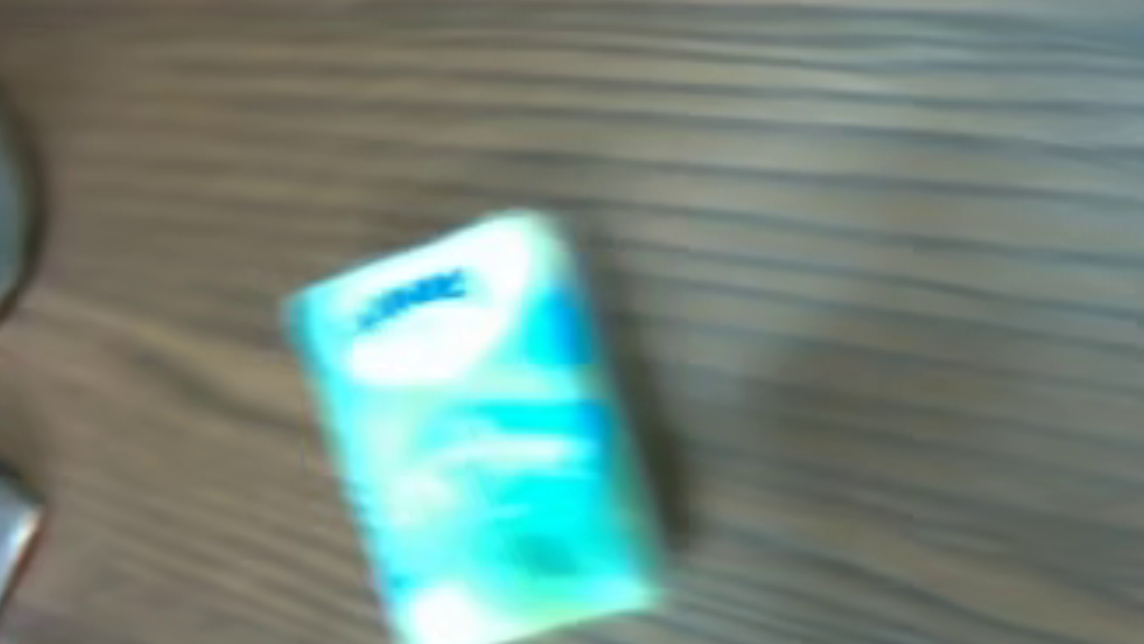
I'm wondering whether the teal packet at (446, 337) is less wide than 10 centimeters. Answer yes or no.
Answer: yes
